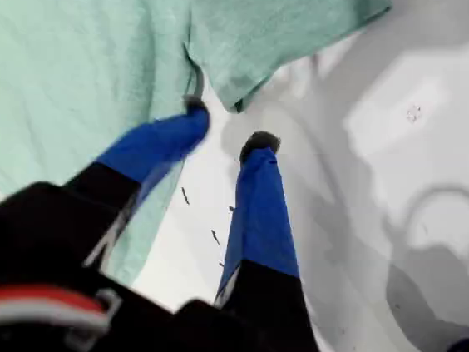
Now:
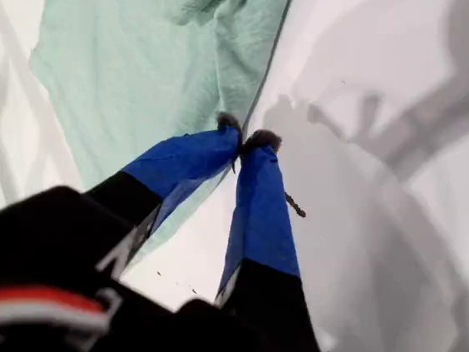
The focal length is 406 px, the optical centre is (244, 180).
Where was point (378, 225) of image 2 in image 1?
[312, 201]
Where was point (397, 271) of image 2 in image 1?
[336, 229]
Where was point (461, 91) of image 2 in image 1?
[333, 89]
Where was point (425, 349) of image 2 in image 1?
[373, 279]
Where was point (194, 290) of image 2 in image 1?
hidden
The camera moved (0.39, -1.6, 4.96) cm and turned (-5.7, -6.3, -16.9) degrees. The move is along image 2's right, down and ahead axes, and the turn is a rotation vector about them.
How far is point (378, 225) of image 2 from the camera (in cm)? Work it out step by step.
Match in image 1: (312, 201)
Lens distortion: small
Without the rotation = (312, 201) rotated by (5.7, 6.3, 16.9) degrees = (355, 187)
Parallax in y = 187 − 225 = -38 px
Pixels from centre = 187 − 180 = 7 px
Depth = (focal length × move down − pixels from centre × move ahead) / parallax = (406 × (-1.6) − 7 × 4.96) / (-38) = (-649.6 − 34.72) / (-38) = -684.32 / (-38) = 18.0 cm
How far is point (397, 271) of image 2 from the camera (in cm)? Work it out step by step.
Match in image 1: (336, 229)
Lens distortion: small
Without the rotation = (336, 229) rotated by (5.7, 6.3, 16.9) degrees = (370, 221)
Parallax in y = 221 − 271 = -50 px
Pixels from centre = 221 − 180 = 41 px
Depth = (focal length × move down − pixels from centre × move ahead) / parallax = (406 × (-1.6) − 41 × 4.96) / (-50) = (-649.6 − 203.36) / (-50) = -852.96 / (-50) = 17.1 cm
